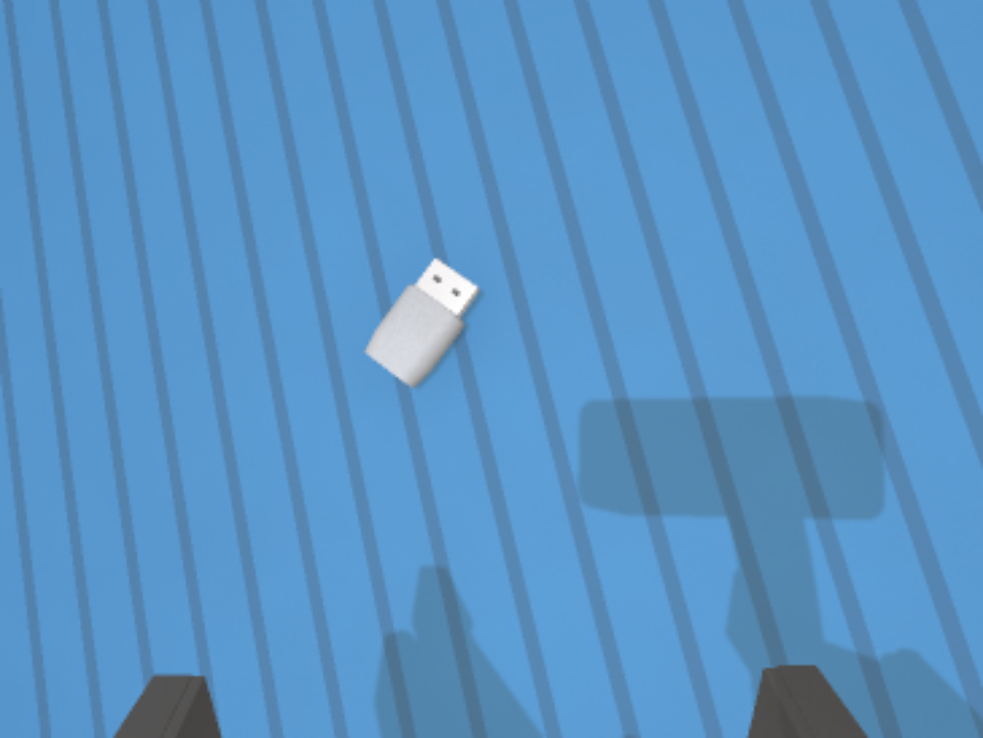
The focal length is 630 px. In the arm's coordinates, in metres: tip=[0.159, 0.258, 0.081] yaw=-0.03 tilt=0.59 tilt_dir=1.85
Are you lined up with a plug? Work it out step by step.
Plug: pixel (421, 324)
Where the gripper would land: (542, 605)
Error right in the picture: about -0.027 m
Error up in the picture: about 0.070 m
Picture right, in the arm's axes = (cos(yaw), sin(yaw)) = (cos(-0.03), sin(-0.03)) = (1.000, -0.030)
Picture up, in the arm's axes = (-sin(yaw), cos(yaw)) = (0.030, 1.000)
Move = error right * picture right + error up * picture up = -0.027 * (1.000, -0.030) + 0.070 * (0.030, 1.000) = (-0.025, 0.071) m
Target = tip + move = (0.159, 0.258) + (-0.025, 0.071) = (0.134, 0.329) m
Length of the move = sqrt((-0.025)^2 + 0.071^2) = 0.075 m
Lined up (within 0.02 m)? 0.075 >= 0.02, so no
